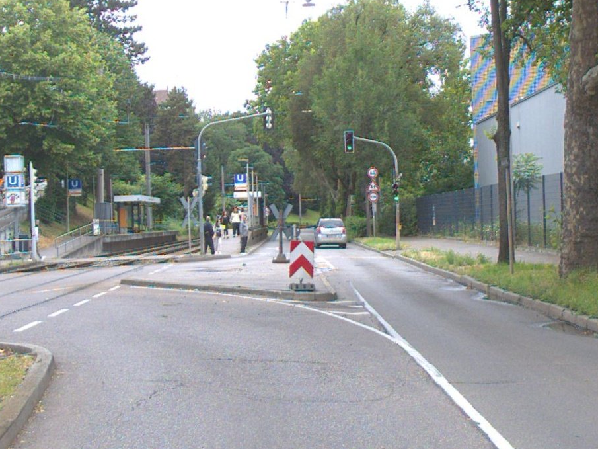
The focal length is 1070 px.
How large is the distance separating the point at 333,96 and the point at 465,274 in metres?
41.3

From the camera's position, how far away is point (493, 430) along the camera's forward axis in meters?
7.97

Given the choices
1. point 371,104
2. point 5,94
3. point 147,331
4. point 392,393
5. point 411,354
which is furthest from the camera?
point 371,104

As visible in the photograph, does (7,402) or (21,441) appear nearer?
(21,441)

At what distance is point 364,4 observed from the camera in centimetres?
7519

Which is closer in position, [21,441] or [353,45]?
[21,441]

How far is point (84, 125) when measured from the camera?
59.7 meters

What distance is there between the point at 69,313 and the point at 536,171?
29.6 m

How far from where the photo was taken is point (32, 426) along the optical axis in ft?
25.6

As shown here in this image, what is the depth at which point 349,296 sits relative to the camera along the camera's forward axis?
22466 millimetres

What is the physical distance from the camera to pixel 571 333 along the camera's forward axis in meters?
15.4

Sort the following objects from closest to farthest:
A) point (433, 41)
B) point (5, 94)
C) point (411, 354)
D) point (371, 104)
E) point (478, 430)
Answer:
point (478, 430), point (411, 354), point (5, 94), point (371, 104), point (433, 41)

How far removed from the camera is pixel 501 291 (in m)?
23.0

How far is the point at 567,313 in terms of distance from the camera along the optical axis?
1753cm

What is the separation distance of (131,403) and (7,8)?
2103 inches

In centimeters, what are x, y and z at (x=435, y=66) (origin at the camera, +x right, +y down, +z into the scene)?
(933, -1033, 7296)

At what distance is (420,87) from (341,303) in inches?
2256

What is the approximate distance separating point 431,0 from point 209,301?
58.5 m

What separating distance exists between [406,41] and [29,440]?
222ft

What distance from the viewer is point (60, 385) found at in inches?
388

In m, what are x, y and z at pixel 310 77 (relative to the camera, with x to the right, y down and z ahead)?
(0.80, -10.01, 75.94)

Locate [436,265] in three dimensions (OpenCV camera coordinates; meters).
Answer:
(4.38, 1.24, 33.93)

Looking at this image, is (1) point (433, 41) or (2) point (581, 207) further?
(1) point (433, 41)
